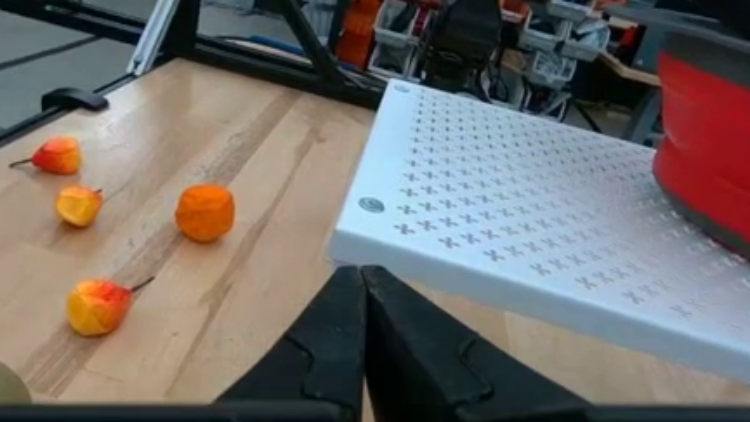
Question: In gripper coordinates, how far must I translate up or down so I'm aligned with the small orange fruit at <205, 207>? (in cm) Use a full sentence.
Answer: The TCP, moving up or down in the tool frame to center on the small orange fruit at <205, 207>, needs to go 9.2 centimeters down.

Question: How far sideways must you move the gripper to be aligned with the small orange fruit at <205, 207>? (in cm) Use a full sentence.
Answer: I need to move sideways to line up with the small orange fruit at <205, 207>, and the move is 7.9 centimeters to the left.

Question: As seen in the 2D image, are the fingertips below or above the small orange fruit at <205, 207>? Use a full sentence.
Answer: In the 2D image, the fingertips are below the small orange fruit at <205, 207>.

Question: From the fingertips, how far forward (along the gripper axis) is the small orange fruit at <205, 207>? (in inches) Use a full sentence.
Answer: Along where the gripper points, the separation between its tips and the small orange fruit at <205, 207> is 10.5 inches.

